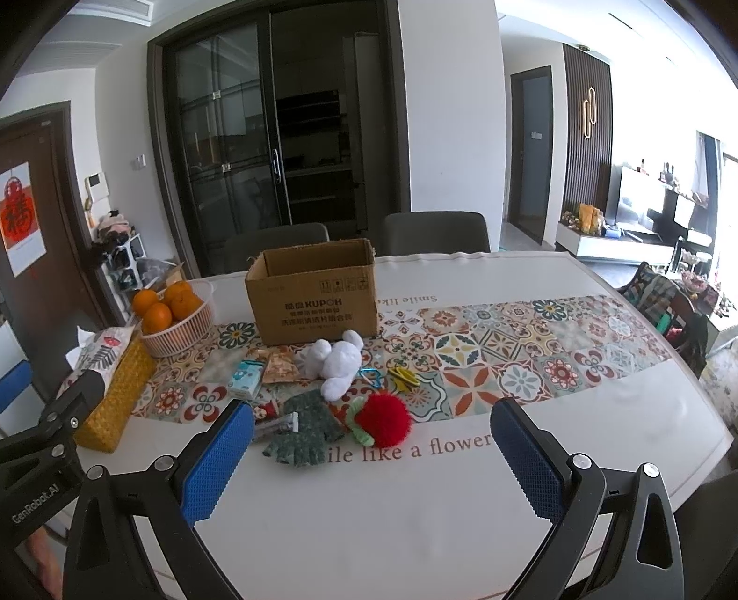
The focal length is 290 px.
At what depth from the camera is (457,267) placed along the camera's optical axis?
2.643 feet

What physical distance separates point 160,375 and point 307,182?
125.83 inches

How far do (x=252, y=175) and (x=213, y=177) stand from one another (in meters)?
0.283

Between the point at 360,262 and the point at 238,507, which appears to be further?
the point at 360,262

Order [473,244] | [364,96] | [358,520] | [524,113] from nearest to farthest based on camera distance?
[358,520] → [473,244] → [364,96] → [524,113]

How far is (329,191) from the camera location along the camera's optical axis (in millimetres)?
3315

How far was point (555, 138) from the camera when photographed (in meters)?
2.153

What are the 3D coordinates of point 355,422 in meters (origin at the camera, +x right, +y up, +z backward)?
(-0.018, -0.160, -0.354)

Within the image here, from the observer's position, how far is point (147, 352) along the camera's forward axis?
1.637ft

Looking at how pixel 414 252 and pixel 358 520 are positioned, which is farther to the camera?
pixel 414 252

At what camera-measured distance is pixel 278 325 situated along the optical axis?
530 millimetres

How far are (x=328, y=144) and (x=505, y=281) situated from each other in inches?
127.41

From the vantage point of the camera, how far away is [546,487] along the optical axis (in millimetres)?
59

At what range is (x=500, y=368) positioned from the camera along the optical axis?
463 millimetres

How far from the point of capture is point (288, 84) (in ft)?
8.893

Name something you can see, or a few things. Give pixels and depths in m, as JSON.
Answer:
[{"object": "white plush toy", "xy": [336, 365], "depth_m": 0.437}, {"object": "desk", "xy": [414, 510], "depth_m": 0.275}, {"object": "cardboard box", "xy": [315, 295], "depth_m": 0.501}]

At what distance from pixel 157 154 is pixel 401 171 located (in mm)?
1561

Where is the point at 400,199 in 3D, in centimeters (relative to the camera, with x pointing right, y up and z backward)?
(18.3, 60.1, -163.9)
